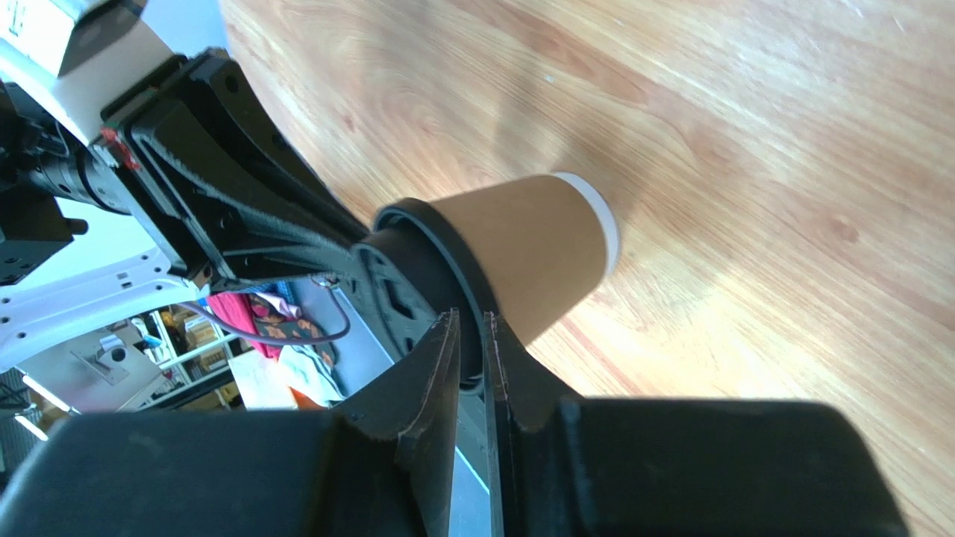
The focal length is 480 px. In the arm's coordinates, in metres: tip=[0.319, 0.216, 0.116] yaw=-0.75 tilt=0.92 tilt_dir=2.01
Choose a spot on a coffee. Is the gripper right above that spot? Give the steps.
Coffee: pixel (527, 251)
Where the gripper would land: (662, 219)
Gap right in the picture ≈ -0.023 m
Gap up in the picture ≈ -0.004 m
Picture right, in the arm's axes = (cos(yaw), sin(yaw)) = (cos(-0.75), sin(-0.75)) = (0.732, -0.682)
Picture up, in the arm's axes = (-sin(yaw), cos(yaw)) = (0.682, 0.732)
Move = gap right × picture right + gap up × picture up = -0.023 × (0.732, -0.682) + (-0.004) × (0.682, 0.732) = (-0.020, 0.013) m
Target = tip + move = (0.319, 0.216) + (-0.020, 0.013) = (0.299, 0.229) m
Distance to move = √((-0.020)² + 0.013²) = 0.024 m
Lined up (within 0.02 m)? 0.024 ≥ 0.02, so no
